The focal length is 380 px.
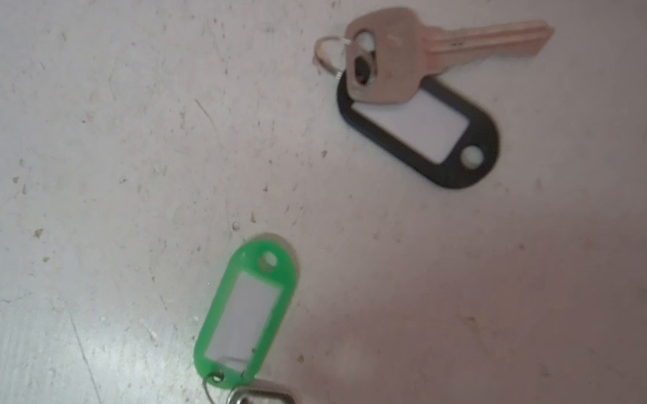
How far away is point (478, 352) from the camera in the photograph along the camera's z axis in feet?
0.397

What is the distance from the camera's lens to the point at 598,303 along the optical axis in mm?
122

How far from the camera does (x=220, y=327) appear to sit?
0.119 metres

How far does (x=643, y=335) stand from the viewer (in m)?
0.121

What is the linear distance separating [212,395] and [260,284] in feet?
0.133

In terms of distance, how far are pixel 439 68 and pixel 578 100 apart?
37 millimetres

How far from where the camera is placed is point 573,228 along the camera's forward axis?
0.402ft

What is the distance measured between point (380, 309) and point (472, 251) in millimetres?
30

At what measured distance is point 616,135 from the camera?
0.124 metres

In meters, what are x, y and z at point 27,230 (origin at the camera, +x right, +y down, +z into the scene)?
(-0.109, 0.009, 0.122)

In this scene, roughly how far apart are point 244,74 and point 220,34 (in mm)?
14

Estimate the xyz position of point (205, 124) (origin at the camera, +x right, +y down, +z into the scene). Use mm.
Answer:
(-40, -24, 124)

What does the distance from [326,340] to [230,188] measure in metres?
0.055

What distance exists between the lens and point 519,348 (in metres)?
0.121

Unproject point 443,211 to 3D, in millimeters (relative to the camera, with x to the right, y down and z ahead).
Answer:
(33, 3, 123)

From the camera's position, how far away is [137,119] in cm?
12.4

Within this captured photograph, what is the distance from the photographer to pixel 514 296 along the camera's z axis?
0.122 metres

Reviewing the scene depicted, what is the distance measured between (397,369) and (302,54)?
3.75 inches
